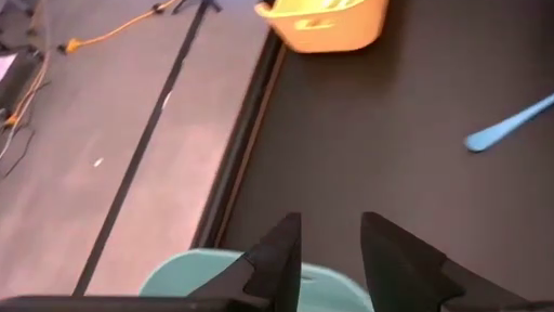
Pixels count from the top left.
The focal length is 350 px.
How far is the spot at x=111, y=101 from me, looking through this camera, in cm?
210.1
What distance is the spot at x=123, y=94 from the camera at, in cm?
208.3
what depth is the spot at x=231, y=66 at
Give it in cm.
179.9
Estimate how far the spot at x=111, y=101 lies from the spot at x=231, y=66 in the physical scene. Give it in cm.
80.0
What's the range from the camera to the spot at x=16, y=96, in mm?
2571
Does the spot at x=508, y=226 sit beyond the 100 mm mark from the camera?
yes
